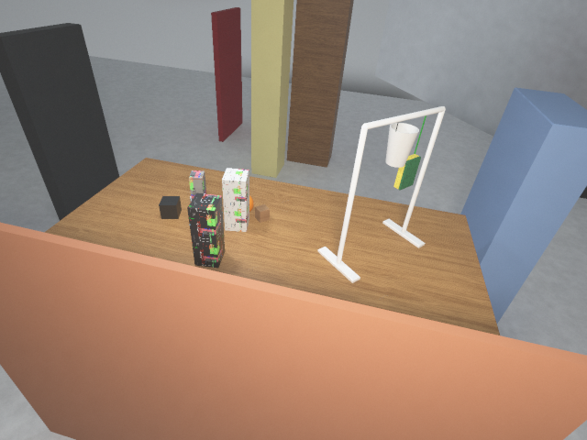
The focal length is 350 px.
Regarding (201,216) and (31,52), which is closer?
(201,216)

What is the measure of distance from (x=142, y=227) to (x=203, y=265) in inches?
11.16

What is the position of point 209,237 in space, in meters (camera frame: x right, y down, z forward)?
(-0.228, 0.049, 0.952)

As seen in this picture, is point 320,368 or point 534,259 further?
point 534,259

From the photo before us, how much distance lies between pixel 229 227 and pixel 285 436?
61.6 cm

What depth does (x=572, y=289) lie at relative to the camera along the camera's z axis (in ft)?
6.924

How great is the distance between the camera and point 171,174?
4.700ft

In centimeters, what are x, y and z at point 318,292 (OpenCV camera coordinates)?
(7.0, 20.1, 96.7)

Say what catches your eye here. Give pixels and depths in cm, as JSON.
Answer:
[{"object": "cube", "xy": [170, 207], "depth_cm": 116.3}, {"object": "sponge", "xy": [407, 172], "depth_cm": 97.7}, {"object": "cup", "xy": [400, 143], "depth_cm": 89.6}, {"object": "box", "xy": [236, 199], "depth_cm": 108.7}]

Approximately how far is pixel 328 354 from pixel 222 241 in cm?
50.7

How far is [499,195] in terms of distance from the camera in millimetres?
1492

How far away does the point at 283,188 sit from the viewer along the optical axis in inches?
55.31

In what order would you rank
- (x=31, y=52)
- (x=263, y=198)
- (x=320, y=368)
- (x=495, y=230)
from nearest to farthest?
1. (x=320, y=368)
2. (x=263, y=198)
3. (x=495, y=230)
4. (x=31, y=52)

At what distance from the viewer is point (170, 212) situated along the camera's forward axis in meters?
1.174

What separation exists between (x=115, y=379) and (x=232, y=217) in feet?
1.787

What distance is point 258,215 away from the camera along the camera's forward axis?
1.202m

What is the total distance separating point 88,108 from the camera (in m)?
2.237

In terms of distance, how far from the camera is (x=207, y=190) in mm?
1355
